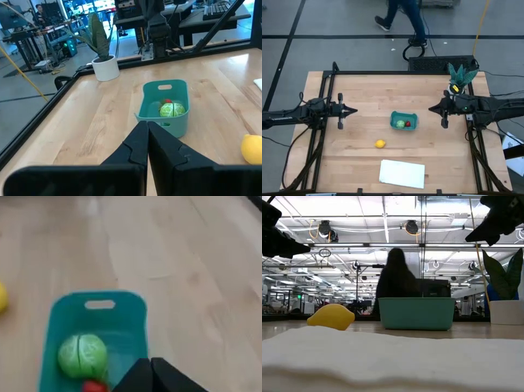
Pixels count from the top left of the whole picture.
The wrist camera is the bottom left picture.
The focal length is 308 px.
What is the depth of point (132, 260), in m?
0.471
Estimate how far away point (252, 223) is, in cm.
53.7
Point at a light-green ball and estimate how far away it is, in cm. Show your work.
Position in the image: (82, 354)
Endpoints: (57, 351), (106, 360)
Span in pixels = √((106 − 57)² + (360 − 351)²) = 50 px
Physical span ≈ 5.1 cm
Depth = focal length × physical span / span in pixels = 308 × 5.1 / 50 = 31.4 cm
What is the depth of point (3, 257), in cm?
47.8
